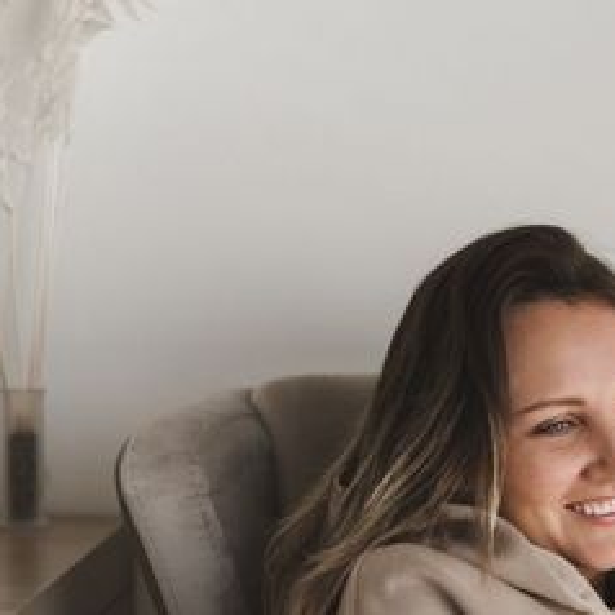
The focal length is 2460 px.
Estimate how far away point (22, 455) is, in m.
2.201
